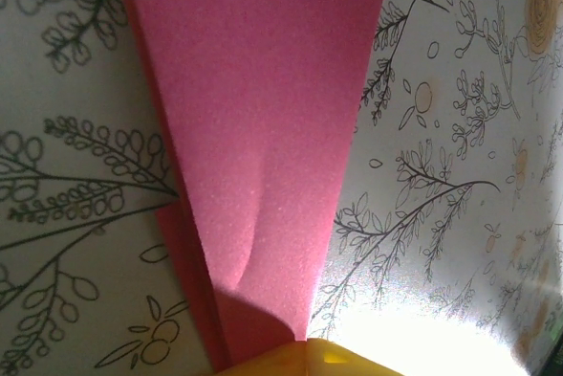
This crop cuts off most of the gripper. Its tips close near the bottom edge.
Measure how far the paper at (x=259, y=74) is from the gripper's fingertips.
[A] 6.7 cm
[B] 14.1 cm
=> A
